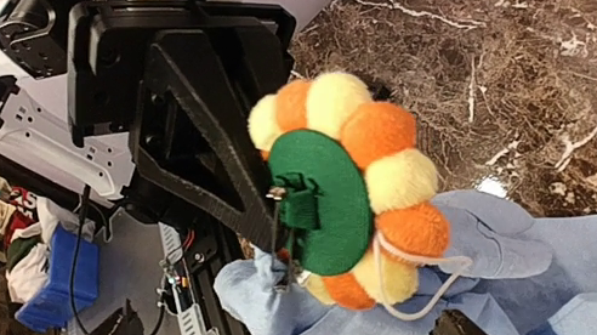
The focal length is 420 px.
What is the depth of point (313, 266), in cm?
11.5
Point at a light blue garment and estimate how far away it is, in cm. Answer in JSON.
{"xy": [564, 273], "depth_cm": 27.0}
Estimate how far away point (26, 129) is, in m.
0.42
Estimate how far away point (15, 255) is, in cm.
71.8
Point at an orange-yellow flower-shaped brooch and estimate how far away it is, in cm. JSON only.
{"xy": [354, 182], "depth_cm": 10.0}
